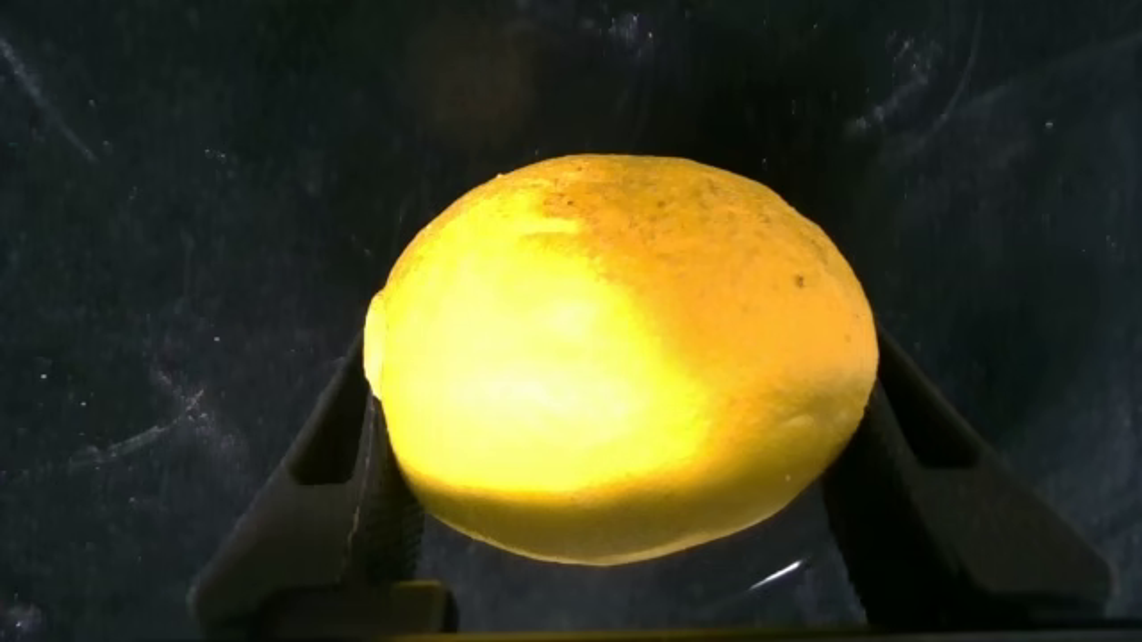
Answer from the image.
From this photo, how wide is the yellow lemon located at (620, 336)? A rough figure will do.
7 cm
